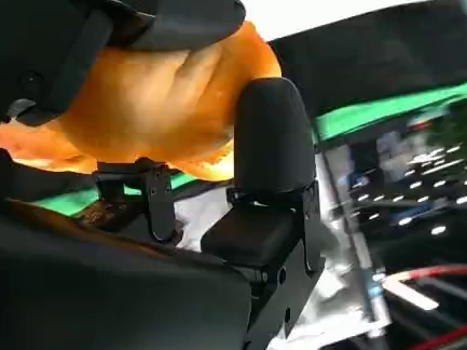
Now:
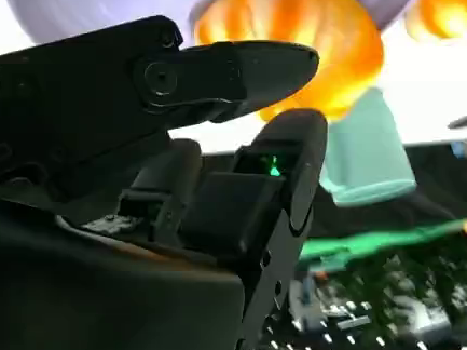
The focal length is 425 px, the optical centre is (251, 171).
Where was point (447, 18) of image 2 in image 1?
out of view
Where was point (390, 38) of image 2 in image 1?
out of view
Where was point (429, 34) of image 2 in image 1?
out of view
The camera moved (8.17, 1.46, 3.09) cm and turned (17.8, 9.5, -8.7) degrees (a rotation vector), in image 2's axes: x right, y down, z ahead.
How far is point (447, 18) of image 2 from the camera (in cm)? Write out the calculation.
In image 1: out of view, so can't triangulate
Estimated depth ≈ 25.4 cm
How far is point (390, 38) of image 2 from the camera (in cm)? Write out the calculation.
In image 1: out of view, so can't triangulate
Estimated depth ≈ 31.8 cm
